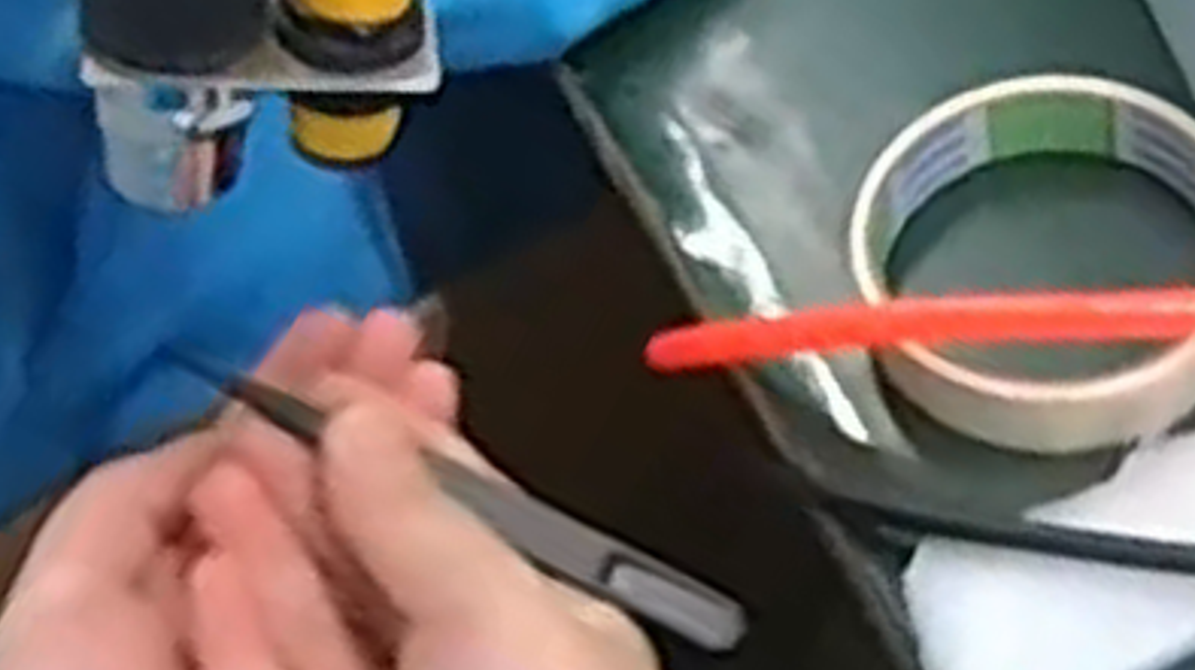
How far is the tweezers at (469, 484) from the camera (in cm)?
38.7
